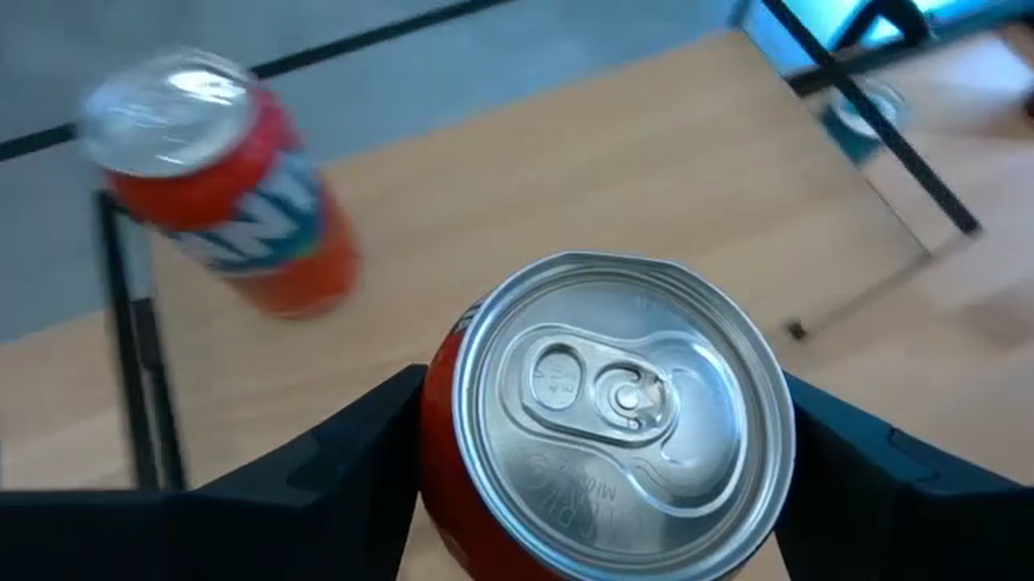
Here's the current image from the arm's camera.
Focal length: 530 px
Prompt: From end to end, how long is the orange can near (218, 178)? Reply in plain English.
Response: The overall length of the orange can near (218, 178) works out to 12.3 centimetres.

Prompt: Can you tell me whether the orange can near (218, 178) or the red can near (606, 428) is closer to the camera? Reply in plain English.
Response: Between the orange can near (218, 178) and the red can near (606, 428), the lens is nearest to the red can.

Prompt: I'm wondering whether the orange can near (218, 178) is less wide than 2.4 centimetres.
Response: No

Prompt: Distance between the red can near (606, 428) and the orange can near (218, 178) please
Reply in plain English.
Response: Taking depth into account, the red can near (606, 428) and the orange can near (218, 178) are 15.7 centimetres apart.

